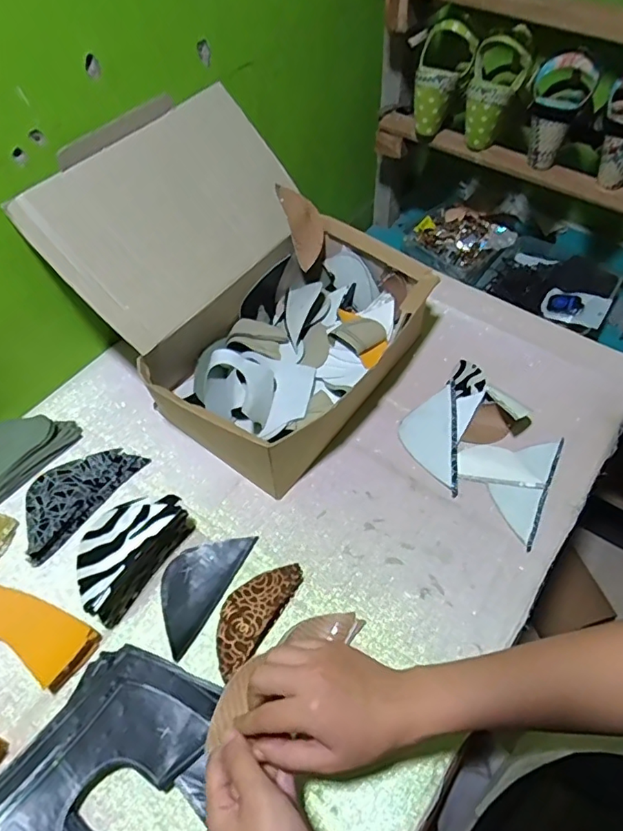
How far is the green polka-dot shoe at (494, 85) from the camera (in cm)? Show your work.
Edges: (516, 38), (465, 142)
Actual size across the view ≈ 16.8 cm
Size in the image = sqrt((516 - 465)^2 + (142 - 38)^2) = 116 px
Focal length ≈ 530 px
Distance from the camera = focal length * actual size / size in the image = 530 * 16.8 / 116 = 76.8 cm
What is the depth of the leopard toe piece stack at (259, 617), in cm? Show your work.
Edges: (297, 563), (221, 675)
Actual size across the view ≈ 13.2 cm
Size in the image = sqrt((297 - 221)^2 + (675 - 563)^2) = 135 px
Distance from the camera = focal length * actual size / size in the image = 530 * 13.2 / 135 = 51.8 cm
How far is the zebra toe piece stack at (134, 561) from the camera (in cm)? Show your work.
Edges: (176, 496), (84, 611)
Actual size across the view ≈ 14.4 cm
Size in the image = sqrt((176 - 84)^2 + (611 - 496)^2) = 147 px
Distance from the camera = focal length * actual size / size in the image = 530 * 14.4 / 147 = 51.9 cm
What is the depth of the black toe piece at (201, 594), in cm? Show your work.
Edges: (256, 537), (175, 662)
Actual size across the view ≈ 15.2 cm
Size in the image = sqrt((256 - 175)^2 + (662 - 537)^2) = 149 px
Distance from the camera = focal length * actual size / size in the image = 530 * 15.2 / 149 = 54.1 cm
